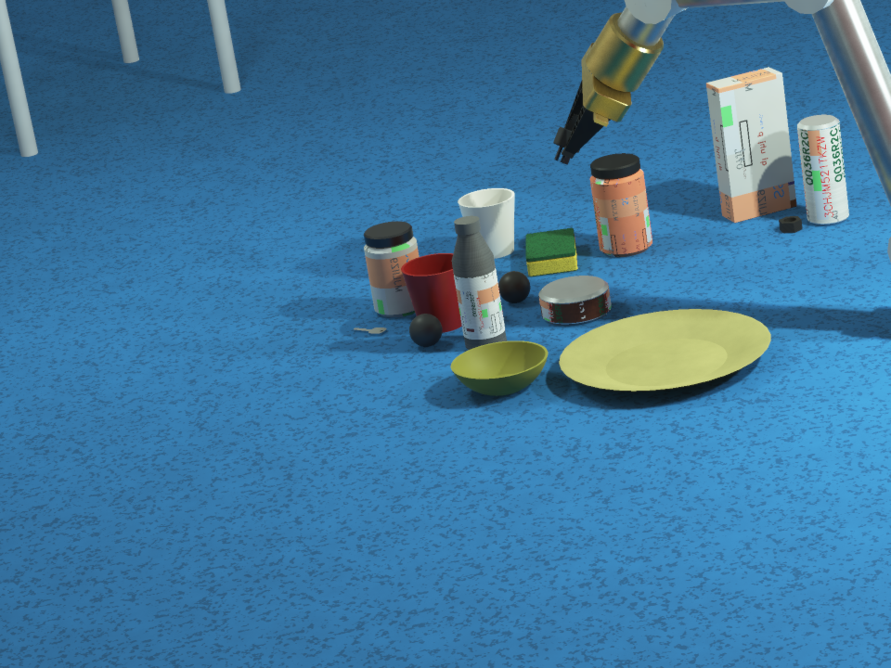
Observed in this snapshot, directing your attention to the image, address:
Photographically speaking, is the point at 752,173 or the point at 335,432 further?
the point at 752,173

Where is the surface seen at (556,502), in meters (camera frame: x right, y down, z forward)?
(0.113, 0.172, 2.705)

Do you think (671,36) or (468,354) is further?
(671,36)

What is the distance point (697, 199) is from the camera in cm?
354.4

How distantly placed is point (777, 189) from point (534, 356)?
0.560 meters

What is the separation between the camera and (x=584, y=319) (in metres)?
3.164

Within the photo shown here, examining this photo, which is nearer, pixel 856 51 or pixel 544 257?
pixel 856 51

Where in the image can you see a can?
[822,170]

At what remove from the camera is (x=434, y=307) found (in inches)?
125.95

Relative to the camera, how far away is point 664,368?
2.988 meters

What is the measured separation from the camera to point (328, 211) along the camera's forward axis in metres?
3.745

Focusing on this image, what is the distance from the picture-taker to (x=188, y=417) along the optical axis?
3084 millimetres

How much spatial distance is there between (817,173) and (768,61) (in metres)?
0.811

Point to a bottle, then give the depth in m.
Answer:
[476, 286], 3.108 m

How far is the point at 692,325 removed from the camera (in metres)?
3.080

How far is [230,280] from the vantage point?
3.524m

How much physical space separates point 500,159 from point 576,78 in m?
0.397

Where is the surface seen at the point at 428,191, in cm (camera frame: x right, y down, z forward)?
(-2.4, -20.2, 375.9)

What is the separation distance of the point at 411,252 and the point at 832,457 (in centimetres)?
74.9
